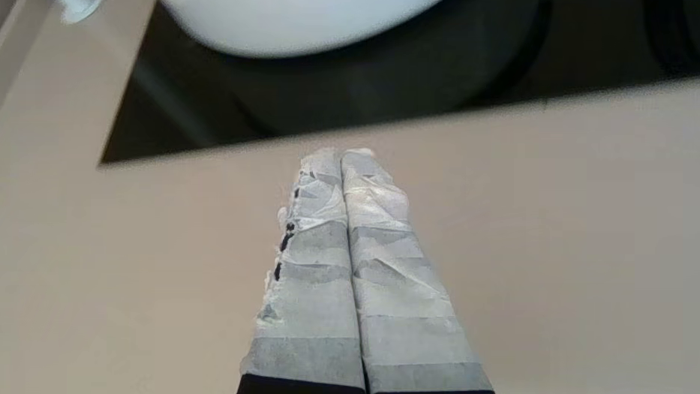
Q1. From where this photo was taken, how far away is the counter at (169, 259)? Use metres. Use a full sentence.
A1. The counter at (169, 259) has a depth from the camera of 0.319 meters.

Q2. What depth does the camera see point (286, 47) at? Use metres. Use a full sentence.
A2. Point (286, 47) has a depth from the camera of 0.365 meters.

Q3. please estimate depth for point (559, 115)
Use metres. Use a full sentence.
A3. Seen from the camera, point (559, 115) lies at a depth of 0.287 meters.

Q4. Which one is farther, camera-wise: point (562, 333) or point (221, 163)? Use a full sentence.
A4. Between point (562, 333) and point (221, 163), the more distant from the lens is point (221, 163).

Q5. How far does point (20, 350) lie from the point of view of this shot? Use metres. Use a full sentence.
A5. The camera sees point (20, 350) at a depth of 0.320 meters.

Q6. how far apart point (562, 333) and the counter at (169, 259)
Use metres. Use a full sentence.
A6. The real-world distance between point (562, 333) and the counter at (169, 259) is approximately 0.236 meters.

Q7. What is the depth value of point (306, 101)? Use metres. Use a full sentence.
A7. Along the camera's viewing axis, point (306, 101) is 0.348 meters out.

